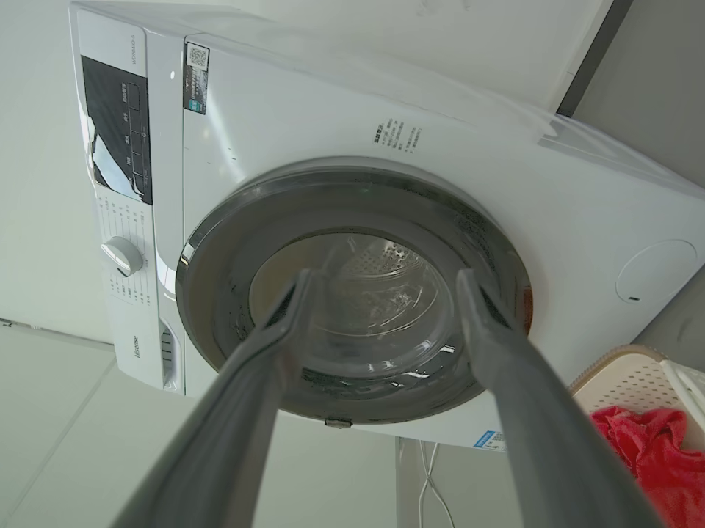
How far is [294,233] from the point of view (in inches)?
17.51

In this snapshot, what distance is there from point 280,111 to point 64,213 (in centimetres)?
105.2

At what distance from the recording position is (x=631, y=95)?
2.307 ft

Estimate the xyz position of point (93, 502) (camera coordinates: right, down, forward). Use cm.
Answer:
(-64.3, 59.4, 92.0)

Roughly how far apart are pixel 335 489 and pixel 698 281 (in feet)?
4.116

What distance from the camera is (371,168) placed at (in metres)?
0.377

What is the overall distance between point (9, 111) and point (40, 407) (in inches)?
32.38

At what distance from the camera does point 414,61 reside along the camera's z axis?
86.2cm

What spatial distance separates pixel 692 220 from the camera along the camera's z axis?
0.425m

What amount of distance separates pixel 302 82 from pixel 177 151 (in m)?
0.172

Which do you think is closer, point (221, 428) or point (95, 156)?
point (221, 428)

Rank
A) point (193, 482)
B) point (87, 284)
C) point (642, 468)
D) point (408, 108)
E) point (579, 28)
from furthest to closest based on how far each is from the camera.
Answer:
point (87, 284) > point (579, 28) > point (642, 468) > point (408, 108) > point (193, 482)

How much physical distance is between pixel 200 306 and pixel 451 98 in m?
0.454

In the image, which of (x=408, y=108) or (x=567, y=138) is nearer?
(x=408, y=108)

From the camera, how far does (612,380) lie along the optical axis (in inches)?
18.87

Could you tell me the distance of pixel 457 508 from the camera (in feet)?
3.430

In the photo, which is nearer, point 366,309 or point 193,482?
point 193,482

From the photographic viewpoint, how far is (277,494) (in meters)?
1.221

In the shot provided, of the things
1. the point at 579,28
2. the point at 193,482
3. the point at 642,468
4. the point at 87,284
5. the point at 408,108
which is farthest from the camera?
the point at 87,284

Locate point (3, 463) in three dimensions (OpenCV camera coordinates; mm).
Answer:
(-889, 508, 941)

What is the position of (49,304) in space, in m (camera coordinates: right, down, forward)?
(-1.053, 0.142, 1.312)

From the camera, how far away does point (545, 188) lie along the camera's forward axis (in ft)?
1.357

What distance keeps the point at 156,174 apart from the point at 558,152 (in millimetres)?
473
